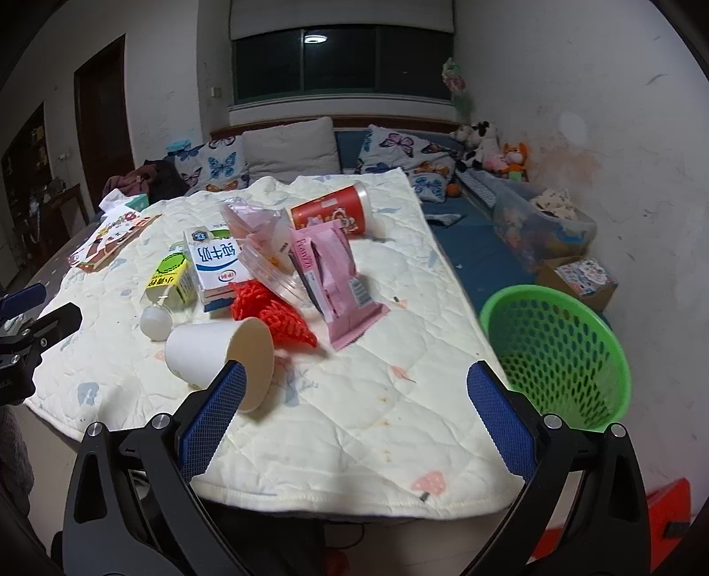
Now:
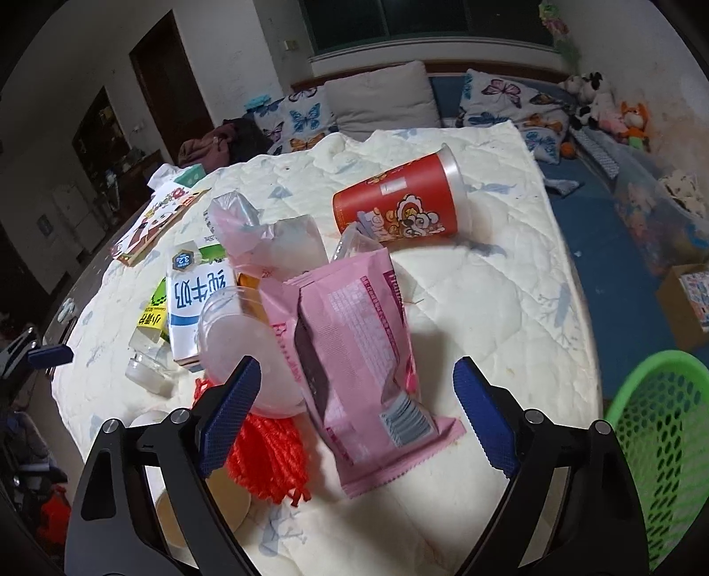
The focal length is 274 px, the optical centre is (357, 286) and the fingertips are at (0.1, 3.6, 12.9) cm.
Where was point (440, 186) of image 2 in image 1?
[356, 203]
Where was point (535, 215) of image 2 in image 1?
[413, 222]
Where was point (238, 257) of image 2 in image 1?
[255, 227]
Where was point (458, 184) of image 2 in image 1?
[366, 202]
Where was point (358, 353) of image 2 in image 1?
[335, 254]
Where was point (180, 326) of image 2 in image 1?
[206, 271]
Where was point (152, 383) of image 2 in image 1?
[165, 326]
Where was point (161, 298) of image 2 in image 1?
[170, 267]
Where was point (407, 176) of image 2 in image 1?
[336, 198]
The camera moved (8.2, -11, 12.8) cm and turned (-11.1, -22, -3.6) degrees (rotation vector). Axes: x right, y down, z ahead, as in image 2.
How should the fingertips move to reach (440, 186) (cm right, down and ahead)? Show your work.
Match in image 1: (356, 203)
Lens distortion: small
Without the rotation = (356, 203) rotated by (11.1, 22, 3.6) degrees = (480, 134)
Disparity in y = 134 - 186 = -52 px
Pixels from centre = 134 - 286 = -152 px
Depth = (focal length * move down - pixels from centre * move ahead) / disparity = (274 * (-11) - (-152) * 12.8) / (-52) = (-3014 - (-1945.6)) / (-52) = -1068.4 / (-52) = 20.5 cm
Right of the camera: about 6.7 cm
Down from the camera: about -8.0 cm
From the fingertips = (right, down, depth) - fingertips = (6.7, -8.0, 20.5) - (0.1, 3.6, 12.9) = (6.6, -11.6, 7.6) cm
Would closing now pinch that exact spot? no
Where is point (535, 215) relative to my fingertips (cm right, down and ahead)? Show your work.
Match in image 1: (413, 222)
Lens distortion: too large to triangulate
Depth: about 25.0 cm
Right of the camera: about 19.8 cm
Down from the camera: about -7.8 cm
From the fingertips = (right, down, depth) - fingertips = (19.8, -7.8, 25.0) - (0.1, 3.6, 12.9) = (19.7, -11.4, 12.1) cm
Would closing now pinch that exact spot? no
